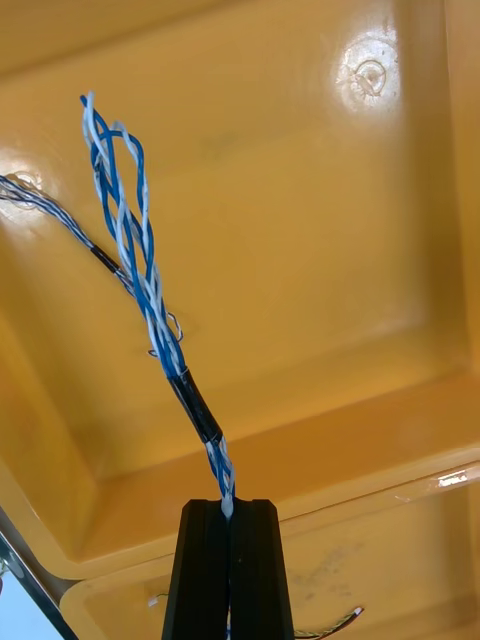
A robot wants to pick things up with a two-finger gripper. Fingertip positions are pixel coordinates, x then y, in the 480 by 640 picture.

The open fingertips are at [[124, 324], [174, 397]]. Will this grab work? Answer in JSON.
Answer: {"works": false, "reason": "misses"}

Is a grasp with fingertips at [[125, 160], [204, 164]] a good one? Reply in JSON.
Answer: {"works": false, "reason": "slips"}

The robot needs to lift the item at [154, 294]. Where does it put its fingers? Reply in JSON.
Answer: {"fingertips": [[83, 206], [168, 192]]}

